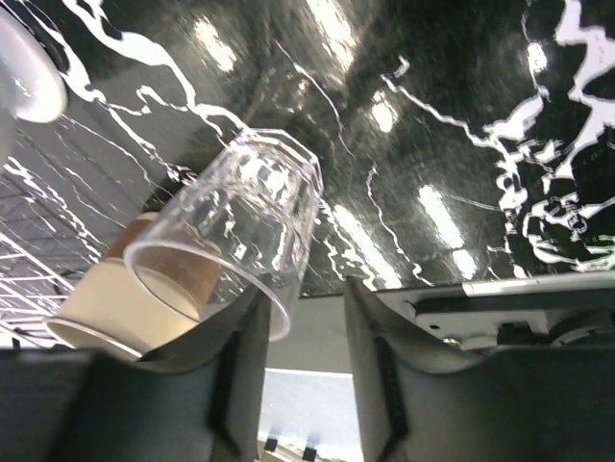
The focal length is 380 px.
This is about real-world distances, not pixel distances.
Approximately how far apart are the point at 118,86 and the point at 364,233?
0.135m

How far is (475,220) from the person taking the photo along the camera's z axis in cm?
16.5

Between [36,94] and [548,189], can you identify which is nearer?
[548,189]

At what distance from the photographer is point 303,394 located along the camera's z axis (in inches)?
17.88

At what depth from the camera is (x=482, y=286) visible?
0.198 m

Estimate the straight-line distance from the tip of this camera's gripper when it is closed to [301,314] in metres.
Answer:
0.143

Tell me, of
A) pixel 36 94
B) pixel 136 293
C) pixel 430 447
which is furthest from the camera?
pixel 136 293

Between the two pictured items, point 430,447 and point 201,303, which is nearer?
point 430,447

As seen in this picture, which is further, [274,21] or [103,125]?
[103,125]

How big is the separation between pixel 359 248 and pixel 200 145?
3.85 inches

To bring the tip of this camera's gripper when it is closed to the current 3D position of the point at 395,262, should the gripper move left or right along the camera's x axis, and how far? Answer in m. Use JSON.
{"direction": "right", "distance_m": 0.048}

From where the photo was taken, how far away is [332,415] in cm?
49.0

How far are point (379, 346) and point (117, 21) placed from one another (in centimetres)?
15.1

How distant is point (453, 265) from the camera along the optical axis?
7.58 inches

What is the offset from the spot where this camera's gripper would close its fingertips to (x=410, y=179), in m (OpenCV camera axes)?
(0.044, -0.043, 0.010)

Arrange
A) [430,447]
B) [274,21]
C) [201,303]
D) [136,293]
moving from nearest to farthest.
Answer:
[430,447]
[274,21]
[136,293]
[201,303]

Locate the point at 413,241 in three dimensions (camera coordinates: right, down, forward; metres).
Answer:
(0.051, 0.003, 0.188)

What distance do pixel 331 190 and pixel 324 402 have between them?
358 mm

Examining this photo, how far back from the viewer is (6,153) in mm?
161

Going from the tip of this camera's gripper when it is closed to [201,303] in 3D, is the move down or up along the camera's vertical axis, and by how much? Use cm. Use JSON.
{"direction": "down", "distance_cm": 2.3}

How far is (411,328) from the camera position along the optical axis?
0.297 ft

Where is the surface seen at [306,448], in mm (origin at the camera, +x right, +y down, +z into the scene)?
(-11, 430, 756)

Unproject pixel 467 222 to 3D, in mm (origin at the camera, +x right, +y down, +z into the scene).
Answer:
(70, -6, 167)

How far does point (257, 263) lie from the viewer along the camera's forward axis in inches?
4.55

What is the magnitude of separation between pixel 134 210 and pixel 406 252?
6.93 inches

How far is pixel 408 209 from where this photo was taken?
0.566ft

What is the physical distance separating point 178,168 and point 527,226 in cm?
17.1
